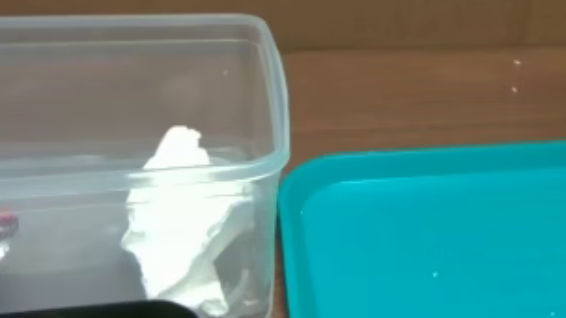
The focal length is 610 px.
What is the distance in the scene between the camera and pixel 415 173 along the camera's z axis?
16.63 inches

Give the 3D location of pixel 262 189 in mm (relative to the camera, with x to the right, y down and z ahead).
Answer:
(-8, 13, 260)

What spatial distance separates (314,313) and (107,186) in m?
0.13

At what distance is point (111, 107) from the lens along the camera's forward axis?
423 mm

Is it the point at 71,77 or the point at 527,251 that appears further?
the point at 71,77

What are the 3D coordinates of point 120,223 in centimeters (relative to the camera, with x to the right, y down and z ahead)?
(-6.5, 2.6, 26.1)

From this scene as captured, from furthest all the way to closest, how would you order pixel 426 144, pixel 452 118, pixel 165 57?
pixel 452 118 > pixel 426 144 > pixel 165 57

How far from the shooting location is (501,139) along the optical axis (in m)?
0.47

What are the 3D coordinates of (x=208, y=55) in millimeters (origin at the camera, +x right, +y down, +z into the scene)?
(-48, -68, 405)

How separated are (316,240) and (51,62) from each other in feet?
0.66

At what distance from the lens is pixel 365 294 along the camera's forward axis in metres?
0.33

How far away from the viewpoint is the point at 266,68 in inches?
13.06

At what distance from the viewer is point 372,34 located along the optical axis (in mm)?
614

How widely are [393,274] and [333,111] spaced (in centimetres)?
19.8

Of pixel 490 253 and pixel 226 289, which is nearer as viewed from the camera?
pixel 226 289

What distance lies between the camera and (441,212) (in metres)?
0.39

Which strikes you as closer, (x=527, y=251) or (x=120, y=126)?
(x=527, y=251)

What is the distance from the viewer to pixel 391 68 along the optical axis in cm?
58.3

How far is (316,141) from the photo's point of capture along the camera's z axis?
473mm

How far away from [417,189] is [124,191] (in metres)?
0.22

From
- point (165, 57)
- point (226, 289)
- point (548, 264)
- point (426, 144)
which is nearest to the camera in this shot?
point (226, 289)

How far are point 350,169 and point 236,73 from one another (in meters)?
0.10
